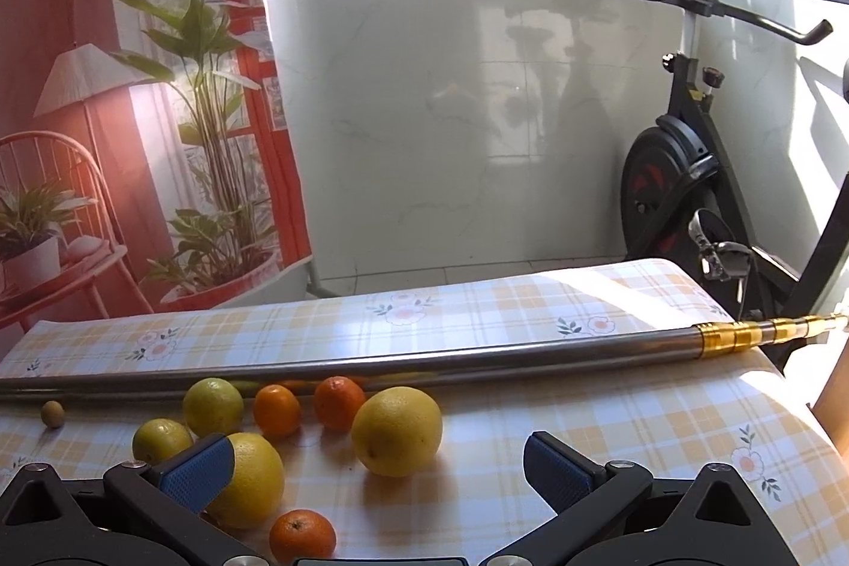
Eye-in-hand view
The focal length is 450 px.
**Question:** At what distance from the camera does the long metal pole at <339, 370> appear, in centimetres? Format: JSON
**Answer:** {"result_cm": 34}

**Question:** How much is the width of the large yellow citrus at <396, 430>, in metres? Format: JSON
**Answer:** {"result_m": 0.06}

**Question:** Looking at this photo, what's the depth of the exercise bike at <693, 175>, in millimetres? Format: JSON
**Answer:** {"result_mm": 783}

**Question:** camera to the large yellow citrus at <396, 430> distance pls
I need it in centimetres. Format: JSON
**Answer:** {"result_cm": 26}

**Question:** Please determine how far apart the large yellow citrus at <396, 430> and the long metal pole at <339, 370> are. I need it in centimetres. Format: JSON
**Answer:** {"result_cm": 10}

